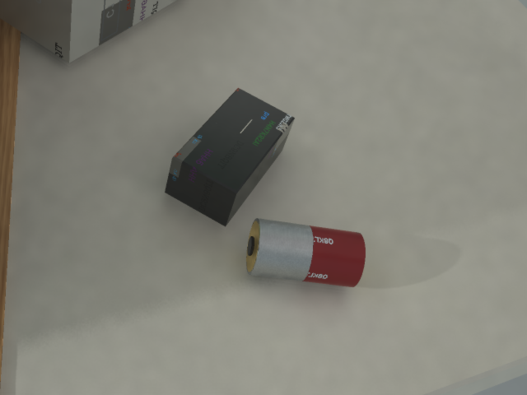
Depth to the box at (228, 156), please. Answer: 312 mm
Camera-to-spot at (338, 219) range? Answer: 340 mm
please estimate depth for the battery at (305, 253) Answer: 289 mm
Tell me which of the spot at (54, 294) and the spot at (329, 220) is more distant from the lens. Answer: the spot at (329, 220)
